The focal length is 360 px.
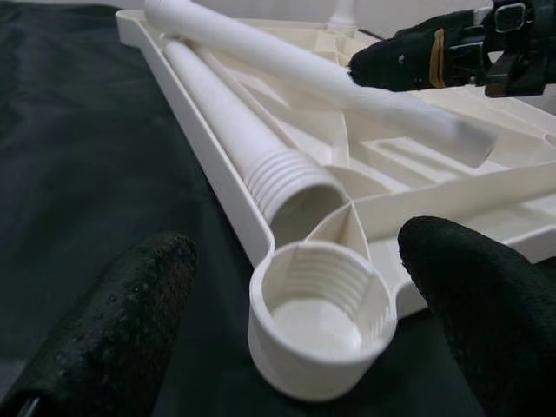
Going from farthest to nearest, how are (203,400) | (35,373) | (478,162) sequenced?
1. (478,162)
2. (203,400)
3. (35,373)

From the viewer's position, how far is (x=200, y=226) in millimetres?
201

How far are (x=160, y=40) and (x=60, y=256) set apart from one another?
313 millimetres

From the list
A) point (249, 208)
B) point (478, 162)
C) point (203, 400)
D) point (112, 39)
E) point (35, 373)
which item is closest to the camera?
point (35, 373)

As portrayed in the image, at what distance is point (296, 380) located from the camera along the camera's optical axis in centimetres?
12.9

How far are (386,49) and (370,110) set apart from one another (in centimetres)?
6.2

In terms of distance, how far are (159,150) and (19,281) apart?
13.0 cm

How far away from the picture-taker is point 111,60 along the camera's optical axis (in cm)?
40.1

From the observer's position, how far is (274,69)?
0.314m

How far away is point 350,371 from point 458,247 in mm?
70

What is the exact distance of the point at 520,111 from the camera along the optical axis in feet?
1.225

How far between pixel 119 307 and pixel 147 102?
302 mm

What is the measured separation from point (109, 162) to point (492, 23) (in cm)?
24.3

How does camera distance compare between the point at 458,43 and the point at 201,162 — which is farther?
the point at 201,162

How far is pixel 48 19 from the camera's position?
0.510 m

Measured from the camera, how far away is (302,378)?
0.420 feet

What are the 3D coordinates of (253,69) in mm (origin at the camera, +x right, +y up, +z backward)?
(-30, 139, -353)

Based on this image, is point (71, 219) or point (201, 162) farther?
point (201, 162)

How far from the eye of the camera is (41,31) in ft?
1.517

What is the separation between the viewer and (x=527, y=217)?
0.258m

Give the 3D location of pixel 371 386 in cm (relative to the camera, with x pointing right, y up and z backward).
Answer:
(3.7, -7.4, -14.5)

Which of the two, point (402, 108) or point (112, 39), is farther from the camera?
point (112, 39)

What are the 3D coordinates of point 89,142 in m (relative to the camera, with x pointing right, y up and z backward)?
(-0.144, 0.049, -0.260)
